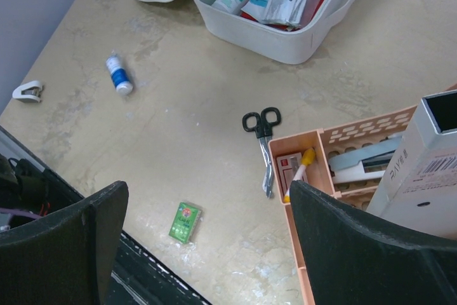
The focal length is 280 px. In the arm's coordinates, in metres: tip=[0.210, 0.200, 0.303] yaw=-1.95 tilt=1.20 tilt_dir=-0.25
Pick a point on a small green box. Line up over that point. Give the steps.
Small green box: pixel (184, 222)
Spot straight below the gripper: (273, 218)
Error right in the picture ≈ -0.138 m
Error up in the picture ≈ -0.003 m
Picture right, in the arm's axes = (cos(yaw), sin(yaw)) = (cos(-1.95), sin(-1.95)) = (-0.370, -0.929)
Picture up, in the arm's axes = (-sin(yaw), cos(yaw)) = (0.929, -0.370)
Move = error right × picture right + error up × picture up = -0.138 × (-0.370, -0.929) + (-0.003) × (0.929, -0.370) = (0.048, 0.129) m
Target = tip + move = (0.210, 0.200) + (0.048, 0.129) = (0.258, 0.329) m
Length of the move = √(0.048² + 0.129²) = 0.138 m
Lined up before moving (within 0.02 m)? 0.138 ≥ 0.02, so no
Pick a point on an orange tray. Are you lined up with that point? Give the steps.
Orange tray: pixel (318, 143)
Spot straight below the gripper: (273, 218)
Error right in the picture ≈ 0.072 m
Error up in the picture ≈ 0.087 m
Picture right, in the arm's axes = (cos(yaw), sin(yaw)) = (cos(-1.95), sin(-1.95)) = (-0.370, -0.929)
Picture up, in the arm's axes = (-sin(yaw), cos(yaw)) = (0.929, -0.370)
Move = error right × picture right + error up × picture up = 0.072 × (-0.370, -0.929) + 0.087 × (0.929, -0.370) = (0.054, -0.099) m
Target = tip + move = (0.210, 0.200) + (0.054, -0.099) = (0.264, 0.101) m
Length of the move = √(0.054² + (-0.099)²) = 0.113 m
Lined up (within 0.02 m)? 0.113 ≥ 0.02, so no
